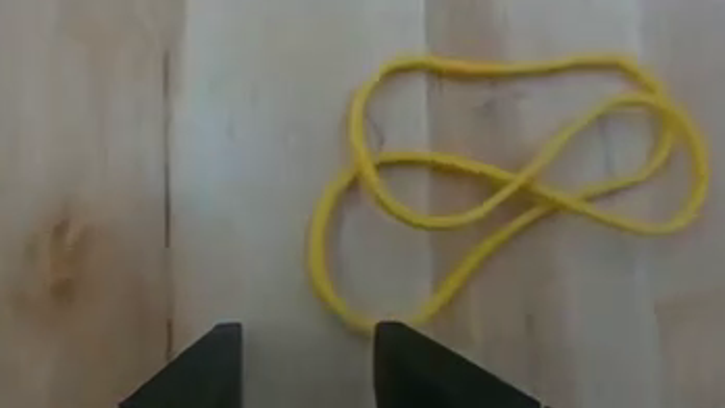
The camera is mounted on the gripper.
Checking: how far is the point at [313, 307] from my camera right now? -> 0.109 m
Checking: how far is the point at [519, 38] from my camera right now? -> 0.128 m
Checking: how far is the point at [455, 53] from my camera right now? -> 0.123 m
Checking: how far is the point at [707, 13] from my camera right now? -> 0.144 m
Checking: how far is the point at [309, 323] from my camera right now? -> 0.108 m
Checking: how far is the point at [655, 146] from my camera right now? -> 0.136 m
